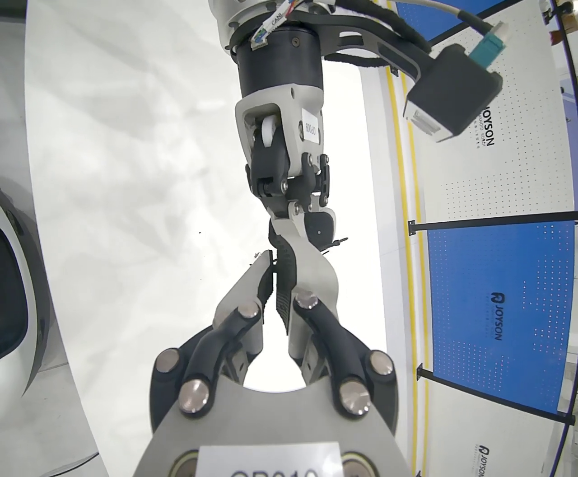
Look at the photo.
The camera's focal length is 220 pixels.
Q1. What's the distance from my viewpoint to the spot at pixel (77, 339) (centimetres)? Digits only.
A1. 20.9

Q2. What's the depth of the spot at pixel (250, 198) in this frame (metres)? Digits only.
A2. 0.337

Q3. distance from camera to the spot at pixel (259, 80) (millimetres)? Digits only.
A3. 131

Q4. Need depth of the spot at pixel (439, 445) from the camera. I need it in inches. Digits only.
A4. 73.8

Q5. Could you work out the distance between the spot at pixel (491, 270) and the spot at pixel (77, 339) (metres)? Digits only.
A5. 1.834

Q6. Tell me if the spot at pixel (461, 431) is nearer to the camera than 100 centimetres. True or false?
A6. false

